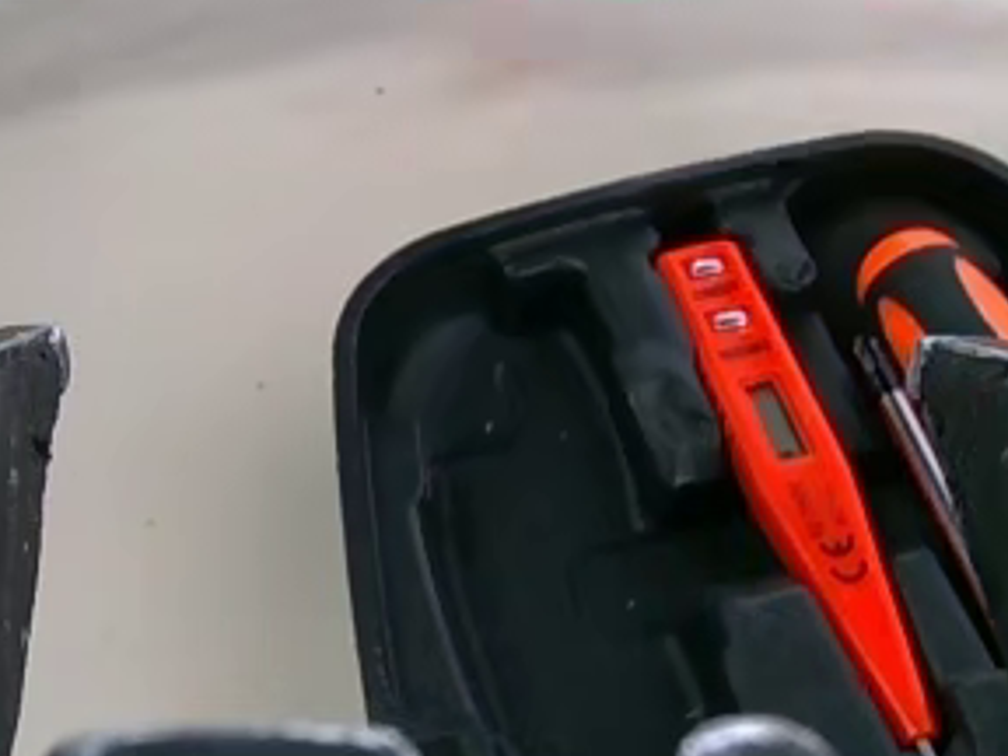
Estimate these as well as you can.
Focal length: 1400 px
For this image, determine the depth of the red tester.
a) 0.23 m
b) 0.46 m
a

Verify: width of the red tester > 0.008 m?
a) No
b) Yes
b

